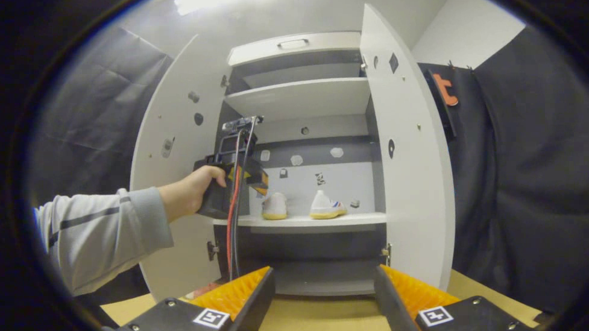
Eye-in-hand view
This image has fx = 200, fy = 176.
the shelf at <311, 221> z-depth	17 in
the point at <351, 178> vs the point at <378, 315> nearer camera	The point at <378, 315>
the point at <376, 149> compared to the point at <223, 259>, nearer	The point at <223, 259>
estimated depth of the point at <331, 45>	22 in
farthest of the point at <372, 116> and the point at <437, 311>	The point at <372, 116>
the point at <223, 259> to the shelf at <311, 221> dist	13 in
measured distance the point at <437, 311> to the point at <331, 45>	31 in
